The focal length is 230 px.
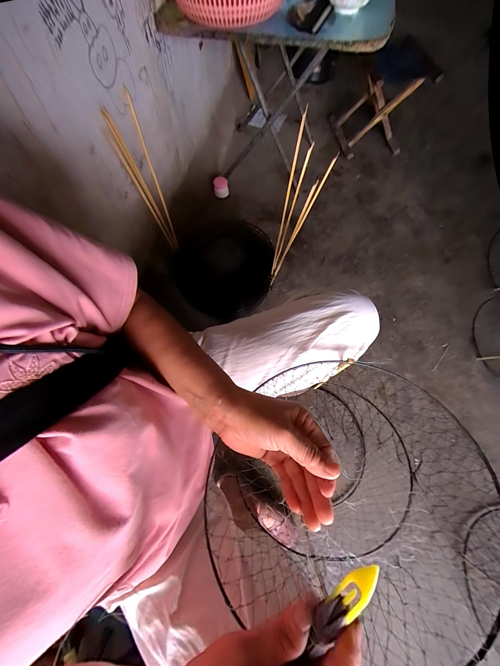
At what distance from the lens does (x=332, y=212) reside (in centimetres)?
98.4

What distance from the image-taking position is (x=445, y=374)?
749mm

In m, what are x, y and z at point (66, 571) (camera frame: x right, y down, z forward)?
(-0.123, 0.160, 0.154)

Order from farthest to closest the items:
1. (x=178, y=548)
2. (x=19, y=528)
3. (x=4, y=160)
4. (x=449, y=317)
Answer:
(x=449, y=317)
(x=4, y=160)
(x=178, y=548)
(x=19, y=528)

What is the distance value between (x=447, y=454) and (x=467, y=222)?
93.9 cm

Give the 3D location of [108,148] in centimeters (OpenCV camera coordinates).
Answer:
(-30.4, -39.8, 49.4)

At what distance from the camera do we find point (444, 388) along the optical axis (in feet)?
2.41

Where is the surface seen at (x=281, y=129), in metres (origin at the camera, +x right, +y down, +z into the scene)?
(0.157, -1.022, 1.154)

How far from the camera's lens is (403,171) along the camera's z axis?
111.1cm

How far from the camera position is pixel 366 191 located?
1041 mm

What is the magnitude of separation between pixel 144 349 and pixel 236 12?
82.3 centimetres

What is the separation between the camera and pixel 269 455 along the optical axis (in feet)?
0.82

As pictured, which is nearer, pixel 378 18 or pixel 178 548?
pixel 178 548

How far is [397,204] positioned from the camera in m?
1.02

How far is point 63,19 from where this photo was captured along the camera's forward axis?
0.38 metres

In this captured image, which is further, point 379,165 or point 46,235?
point 379,165

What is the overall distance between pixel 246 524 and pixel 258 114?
1607 millimetres

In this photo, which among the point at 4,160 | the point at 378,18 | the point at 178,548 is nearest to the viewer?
the point at 178,548

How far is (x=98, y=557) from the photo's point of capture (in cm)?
17.0

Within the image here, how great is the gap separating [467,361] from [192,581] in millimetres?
953

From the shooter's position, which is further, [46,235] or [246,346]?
[246,346]

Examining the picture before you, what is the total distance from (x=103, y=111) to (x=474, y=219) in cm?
134.4

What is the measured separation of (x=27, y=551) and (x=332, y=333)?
0.35m
